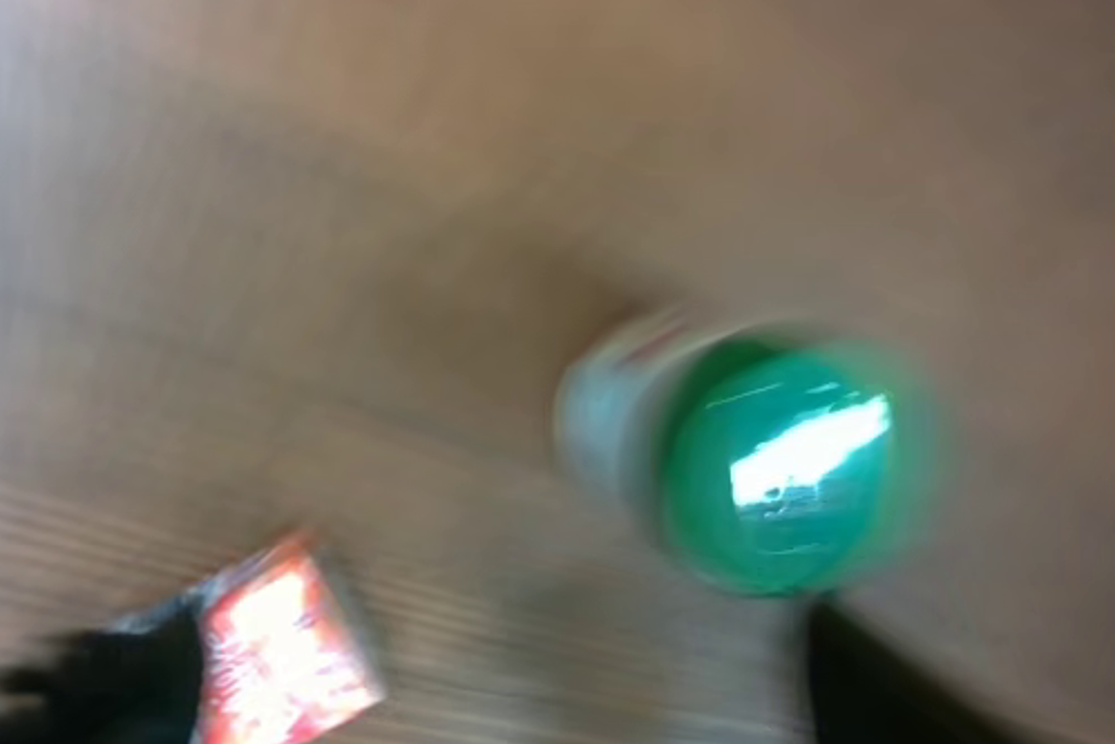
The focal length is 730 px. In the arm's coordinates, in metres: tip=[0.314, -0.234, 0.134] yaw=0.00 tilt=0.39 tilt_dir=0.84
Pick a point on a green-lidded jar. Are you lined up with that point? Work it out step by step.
Green-lidded jar: pixel (747, 432)
Spot straight below the gripper: (389, 409)
Offset right in the picture ~ 0.073 m
Offset up in the picture ~ 0.009 m, ignoring height (the point only appears below the landing spot because of the viewpoint)
Picture right, in the arm's axes = (cos(yaw), sin(yaw)) = (cos(0.00), sin(0.00)) = (1.000, 0.000)
Picture up, in the arm's axes = (-sin(yaw), cos(yaw)) = (0.000, 1.000)
Move = offset right * picture right + offset up * picture up = 0.073 * (1.000, 0.000) + 0.009 * (0.000, 1.000) = (0.073, 0.009) m
New position = tip + move = (0.314, -0.234) + (0.073, 0.009) = (0.387, -0.225) m
Distance to move = sqrt(0.073**2 + 0.009**2) = 0.074 m
Lined up (within 0.02 m)? 0.074 >= 0.02, so no
